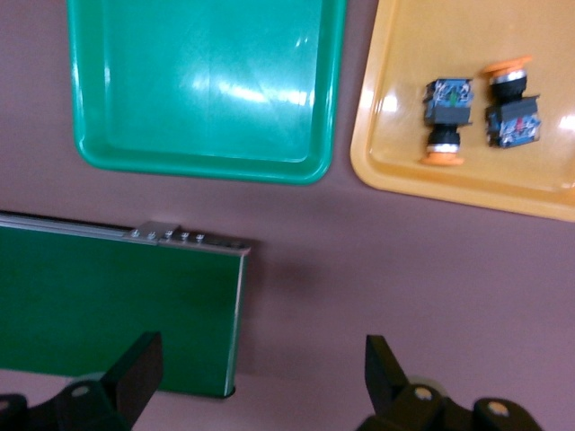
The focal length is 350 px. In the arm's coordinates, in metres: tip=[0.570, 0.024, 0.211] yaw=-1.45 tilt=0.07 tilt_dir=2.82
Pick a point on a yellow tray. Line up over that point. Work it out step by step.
Yellow tray: at (426, 40)
Going straight down, the gripper lands at: (284, 235)
Offset right in the image ≈ 0.138 m
Offset up in the image ≈ 0.194 m
Image right, in the arm's axes = (cos(yaw), sin(yaw)) = (cos(-1.45), sin(-1.45)) = (0.121, -0.993)
Image up, in the arm's axes = (-sin(yaw), cos(yaw)) = (0.993, 0.121)
Move = offset right × image right + offset up × image up = 0.138 × (0.121, -0.993) + 0.194 × (0.993, 0.121) = (0.209, -0.114) m
Goal = tip + move = (0.570, 0.024) + (0.209, -0.114) = (0.779, -0.090) m
Length of the move = √(0.209² + (-0.114)²) = 0.238 m
Lined up to begin with (within 0.02 m)? 0.238 ≥ 0.02, so no
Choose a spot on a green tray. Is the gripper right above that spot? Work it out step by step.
Green tray: at (218, 89)
Going straight down, the gripper lands at: (284, 235)
Offset right in the image ≈ -0.064 m
Offset up in the image ≈ 0.152 m
Image right, in the arm's axes = (cos(yaw), sin(yaw)) = (cos(-1.45), sin(-1.45)) = (0.121, -0.993)
Image up, in the arm's axes = (-sin(yaw), cos(yaw)) = (0.993, 0.121)
Move = offset right × image right + offset up × image up = -0.064 × (0.121, -0.993) + 0.152 × (0.993, 0.121) = (0.143, 0.082) m
Goal = tip + move = (0.570, 0.024) + (0.143, 0.082) = (0.713, 0.106) m
Length of the move = √(0.143² + 0.082²) = 0.165 m
Lined up (within 0.02 m)? 0.165 ≥ 0.02, so no
